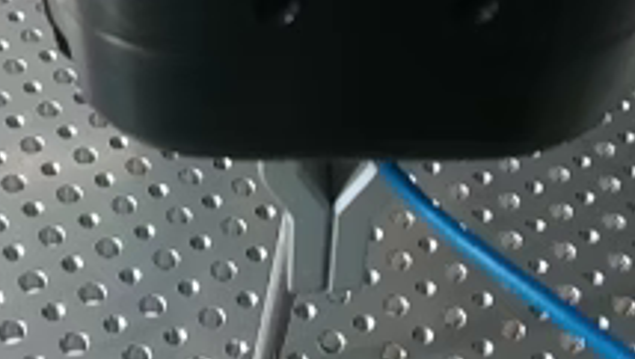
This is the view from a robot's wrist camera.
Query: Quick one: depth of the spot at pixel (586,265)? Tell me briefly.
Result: 334 mm or so.
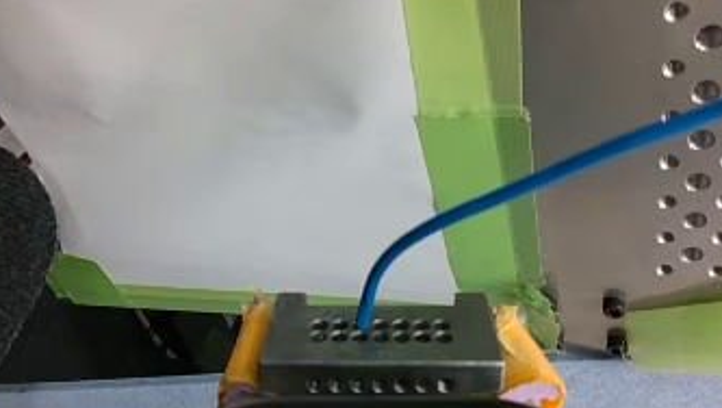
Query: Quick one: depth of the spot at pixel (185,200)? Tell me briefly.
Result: 355 mm or so.
